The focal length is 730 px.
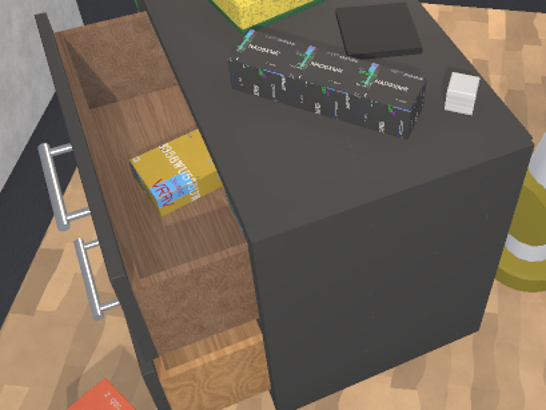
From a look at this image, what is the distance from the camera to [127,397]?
849mm

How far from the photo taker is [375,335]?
0.76 m

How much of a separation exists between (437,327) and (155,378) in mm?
310

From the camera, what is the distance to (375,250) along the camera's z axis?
2.080 feet

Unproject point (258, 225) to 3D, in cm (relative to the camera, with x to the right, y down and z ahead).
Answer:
(-1.1, 1.5, 57.0)

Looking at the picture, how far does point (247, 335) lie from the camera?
861 mm

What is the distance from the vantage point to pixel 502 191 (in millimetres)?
641

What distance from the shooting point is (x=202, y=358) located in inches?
28.64

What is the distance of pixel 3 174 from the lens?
7.368ft

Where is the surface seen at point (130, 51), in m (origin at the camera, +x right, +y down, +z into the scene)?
(-0.159, -0.174, 0.845)

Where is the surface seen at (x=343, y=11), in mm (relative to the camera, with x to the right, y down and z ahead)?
(71, -195, 720)

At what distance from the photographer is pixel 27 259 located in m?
2.09

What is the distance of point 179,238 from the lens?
0.76 metres
